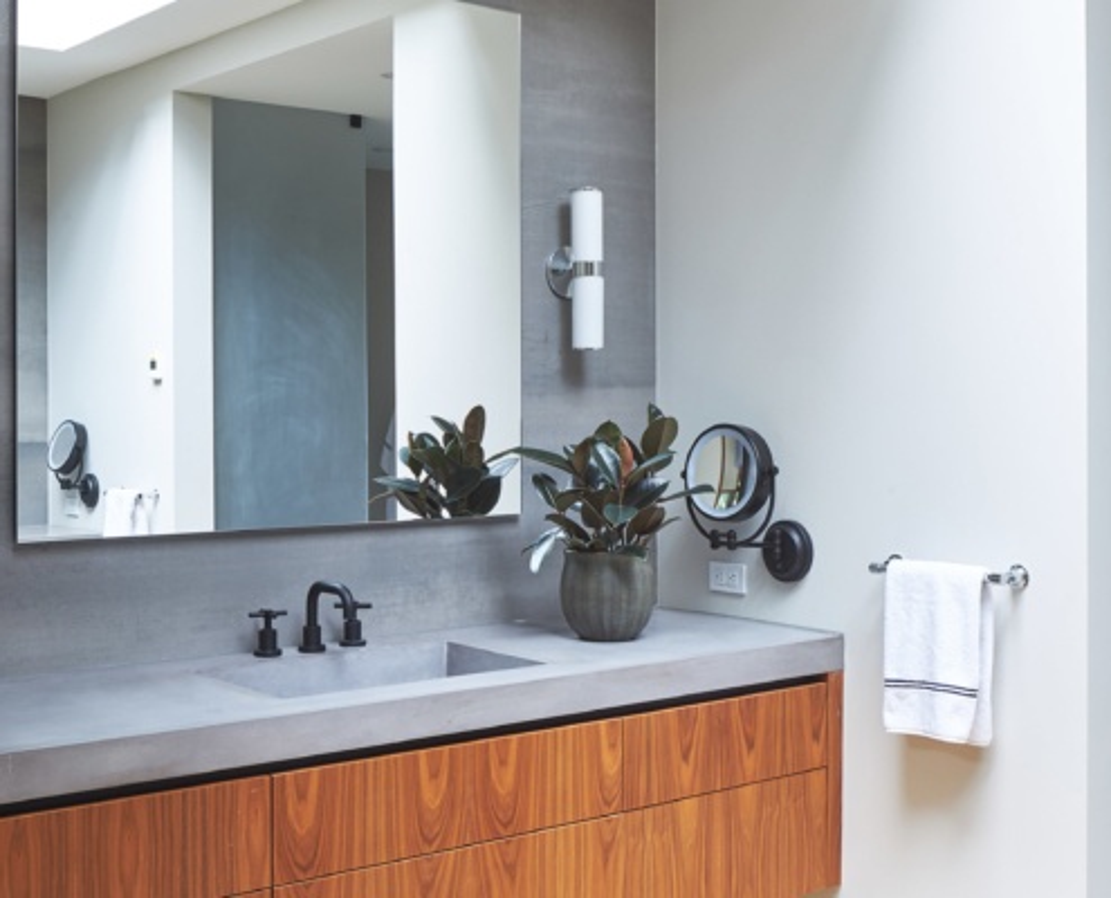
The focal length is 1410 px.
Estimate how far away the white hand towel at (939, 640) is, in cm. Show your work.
Endpoints: (940, 562), (935, 740)
Real size ≈ 32.8 cm
Size in pixels = √((940 − 935)² + (740 − 562)²) = 178 px
Depth = focal length × real size / size in pixels = 1410 × 32.8 / 178 = 259.8 cm
